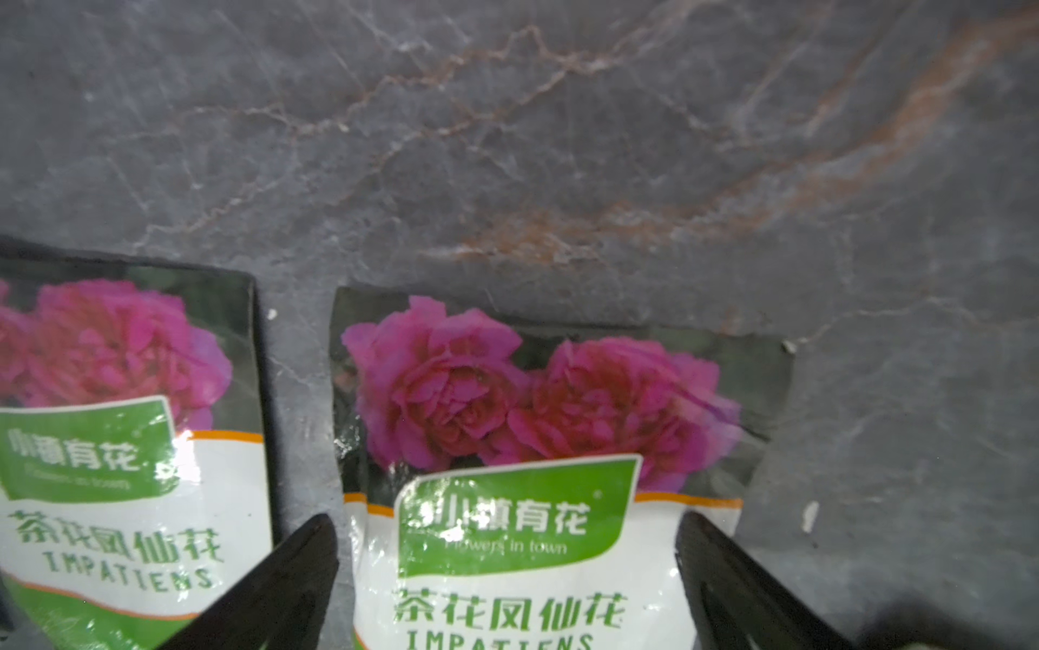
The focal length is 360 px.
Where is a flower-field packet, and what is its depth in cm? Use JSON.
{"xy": [532, 445], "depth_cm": 8.3}
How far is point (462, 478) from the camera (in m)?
0.085
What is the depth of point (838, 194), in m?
0.071
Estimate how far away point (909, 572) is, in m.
0.092
